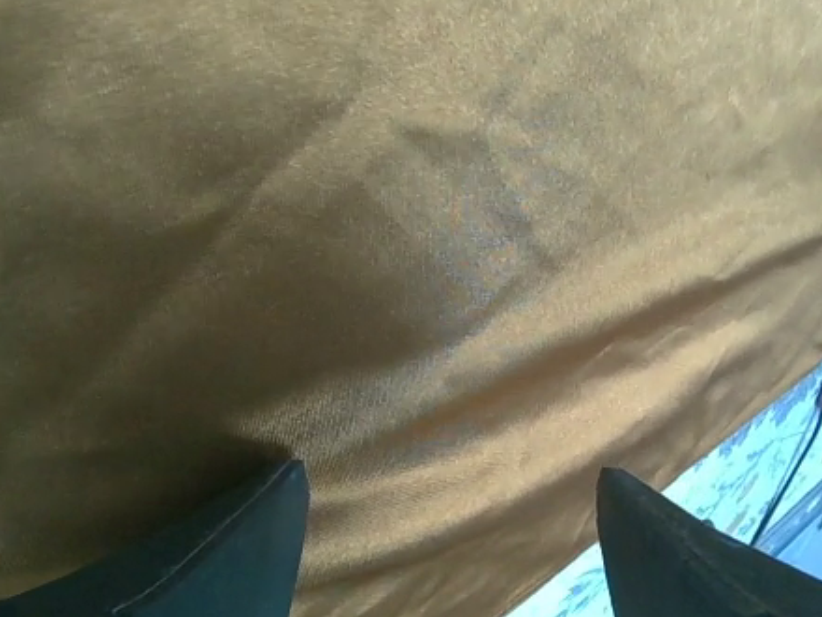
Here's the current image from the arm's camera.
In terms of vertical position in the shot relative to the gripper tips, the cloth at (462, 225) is further up.
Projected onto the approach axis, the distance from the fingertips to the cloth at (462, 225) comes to 0.04 metres.
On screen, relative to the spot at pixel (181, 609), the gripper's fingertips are higher.
